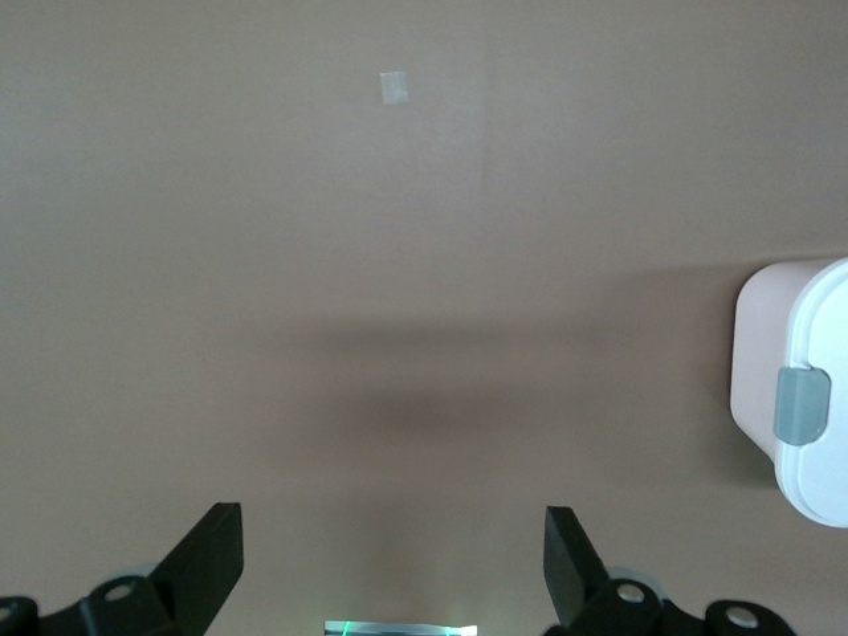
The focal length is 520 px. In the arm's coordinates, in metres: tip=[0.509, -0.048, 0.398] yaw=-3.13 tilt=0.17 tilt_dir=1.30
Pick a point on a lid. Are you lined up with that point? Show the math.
Lid: pixel (811, 414)
Spot straight below the gripper: (435, 293)
Offset right in the picture ≈ 0.310 m
Offset up in the picture ≈ -0.078 m
Picture right, in the arm's axes = (cos(yaw), sin(yaw)) = (cos(-3.13), sin(-3.13)) = (-1.000, -0.012)
Picture up, in the arm's axes = (-sin(yaw), cos(yaw)) = (0.012, -1.000)
Move = offset right × picture right + offset up × picture up = 0.310 × (-1.000, -0.012) + (-0.078) × (0.012, -1.000) = (-0.311, 0.074) m
Target = tip + move = (0.509, -0.048) + (-0.311, 0.074) = (0.198, 0.026) m
Length of the move = √((-0.311)² + 0.074²) = 0.320 m
Lined up (within 0.02 m)? 0.320 ≥ 0.02, so no
